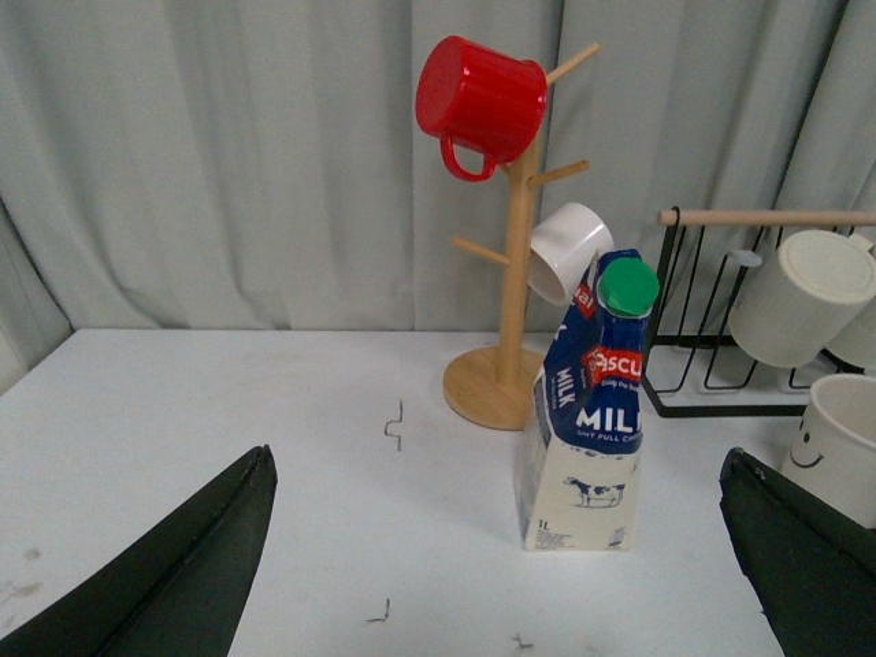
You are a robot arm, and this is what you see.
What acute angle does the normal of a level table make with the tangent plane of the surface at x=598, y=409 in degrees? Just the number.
23

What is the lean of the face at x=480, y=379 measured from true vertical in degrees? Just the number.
87

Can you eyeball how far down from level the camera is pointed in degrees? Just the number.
30

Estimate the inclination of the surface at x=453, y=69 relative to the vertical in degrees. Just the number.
19

